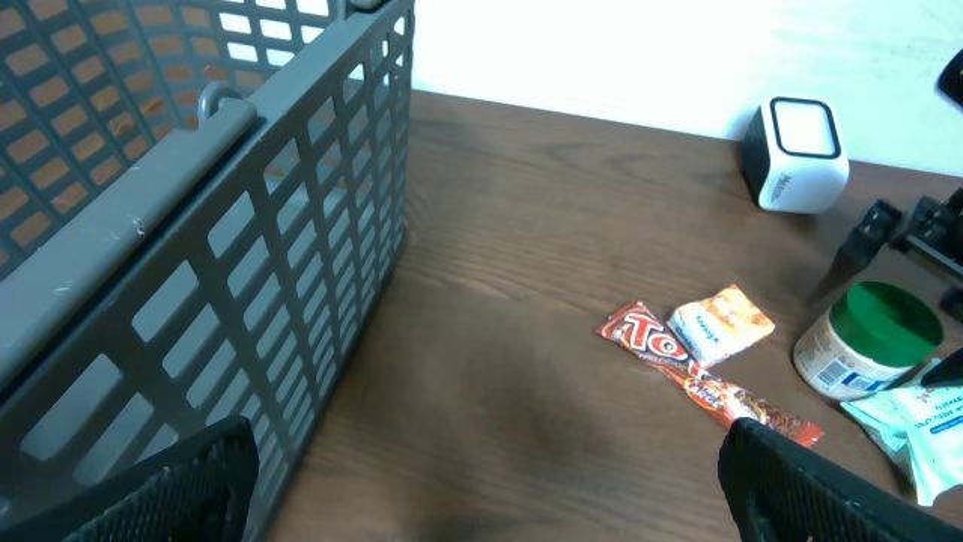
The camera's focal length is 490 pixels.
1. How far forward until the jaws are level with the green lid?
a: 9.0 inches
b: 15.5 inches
a
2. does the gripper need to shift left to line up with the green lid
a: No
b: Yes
a
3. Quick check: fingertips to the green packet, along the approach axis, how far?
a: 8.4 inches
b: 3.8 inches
a
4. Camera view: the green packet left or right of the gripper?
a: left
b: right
b
